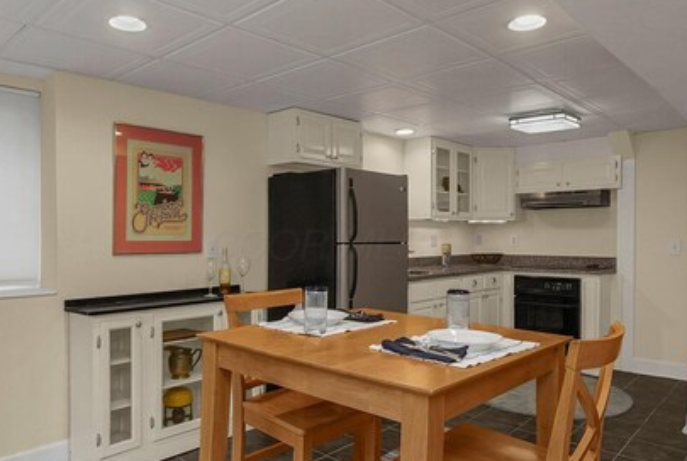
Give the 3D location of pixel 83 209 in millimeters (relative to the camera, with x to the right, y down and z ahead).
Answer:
(-1543, -123, 3094)

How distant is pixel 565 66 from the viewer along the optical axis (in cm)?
314

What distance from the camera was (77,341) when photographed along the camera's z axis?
295 cm

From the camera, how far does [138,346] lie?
2.96 metres

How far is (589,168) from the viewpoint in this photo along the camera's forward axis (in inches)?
212

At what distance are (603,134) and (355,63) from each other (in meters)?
3.33

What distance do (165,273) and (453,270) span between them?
291 centimetres

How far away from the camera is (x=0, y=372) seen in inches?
110

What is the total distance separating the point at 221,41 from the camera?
8.66 ft

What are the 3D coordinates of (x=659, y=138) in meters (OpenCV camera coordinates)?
(2.93, -0.85, 5.15)

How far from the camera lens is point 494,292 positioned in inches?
220

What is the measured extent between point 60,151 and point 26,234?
565 millimetres

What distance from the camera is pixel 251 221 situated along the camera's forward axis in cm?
403

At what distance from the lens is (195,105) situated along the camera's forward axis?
12.1 ft

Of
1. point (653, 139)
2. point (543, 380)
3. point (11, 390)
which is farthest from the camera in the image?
point (653, 139)

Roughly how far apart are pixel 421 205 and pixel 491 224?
1466 millimetres

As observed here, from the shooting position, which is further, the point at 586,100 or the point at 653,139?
the point at 653,139

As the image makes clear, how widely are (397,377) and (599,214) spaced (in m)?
4.90

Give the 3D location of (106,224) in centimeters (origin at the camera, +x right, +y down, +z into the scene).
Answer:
(-145, -3, 319)

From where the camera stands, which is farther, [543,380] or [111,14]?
[111,14]

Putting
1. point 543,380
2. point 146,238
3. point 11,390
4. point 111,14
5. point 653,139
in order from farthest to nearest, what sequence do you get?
point 653,139, point 146,238, point 11,390, point 111,14, point 543,380

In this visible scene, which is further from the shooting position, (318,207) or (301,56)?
(318,207)

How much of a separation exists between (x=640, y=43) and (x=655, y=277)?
11.8ft
